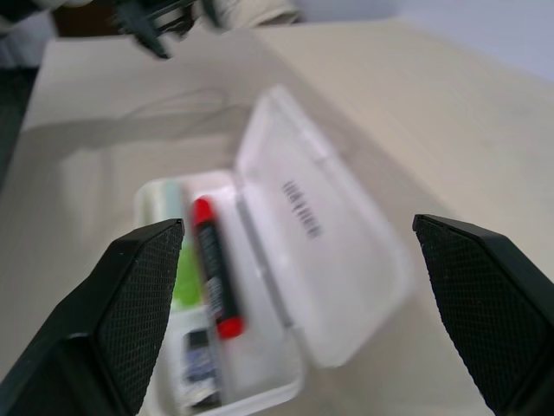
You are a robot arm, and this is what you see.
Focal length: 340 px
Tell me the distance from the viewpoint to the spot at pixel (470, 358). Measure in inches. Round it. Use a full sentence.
The spot at pixel (470, 358) lies at roughly 3 inches from the camera.
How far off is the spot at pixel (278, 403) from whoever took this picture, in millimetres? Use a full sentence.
The spot at pixel (278, 403) appears at a camera distance of 188 millimetres.
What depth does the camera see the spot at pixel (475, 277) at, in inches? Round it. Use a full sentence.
The distance from the camera to the spot at pixel (475, 277) is 3 inches.
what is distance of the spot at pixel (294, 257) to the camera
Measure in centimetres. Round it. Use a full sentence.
From the lens, the spot at pixel (294, 257) is about 26 centimetres away.
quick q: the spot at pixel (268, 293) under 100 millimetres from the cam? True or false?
false
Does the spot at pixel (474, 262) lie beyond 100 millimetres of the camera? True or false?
false
